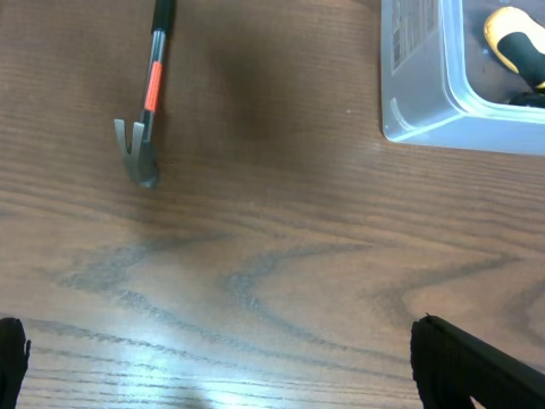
Input: If the arm is centered on the long orange-red sticker at (154, 83) and needs to be centered on the black rounded tool handle at (526, 46), does it move left or right in the camera view?
Output: right
Input: Starting at the black rounded tool handle at (526, 46) in the picture, which horizontal direction leads away from the long orange-red sticker at (154, 83), left or right?
Output: right
